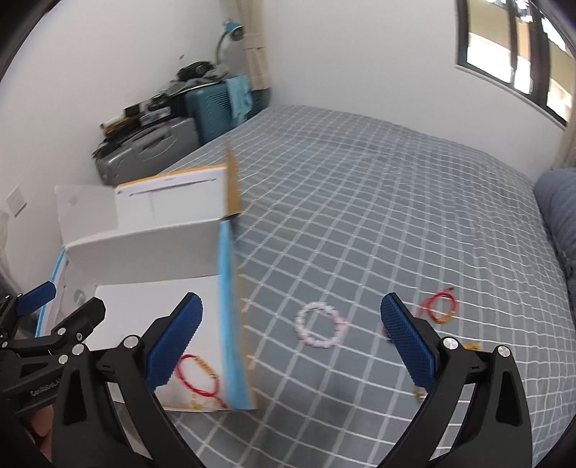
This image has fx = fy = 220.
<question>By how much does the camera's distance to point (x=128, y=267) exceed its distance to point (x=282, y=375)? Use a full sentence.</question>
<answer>Along the viewing axis, point (x=128, y=267) lies beyond point (x=282, y=375) by 6.0 cm.</answer>
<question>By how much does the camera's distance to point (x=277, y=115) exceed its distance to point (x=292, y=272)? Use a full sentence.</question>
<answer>Along the viewing axis, point (x=277, y=115) lies beyond point (x=292, y=272) by 62.9 cm.</answer>
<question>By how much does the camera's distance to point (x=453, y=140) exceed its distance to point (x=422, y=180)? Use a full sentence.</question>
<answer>Along the viewing axis, point (x=453, y=140) lies beyond point (x=422, y=180) by 15.3 cm.</answer>
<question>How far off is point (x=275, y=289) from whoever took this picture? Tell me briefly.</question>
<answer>The distance from the camera to point (x=275, y=289) is 34.0 cm.</answer>
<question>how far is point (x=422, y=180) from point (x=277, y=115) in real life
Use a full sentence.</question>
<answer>The actual distance between point (x=277, y=115) and point (x=422, y=180) is close to 75.5 cm.</answer>
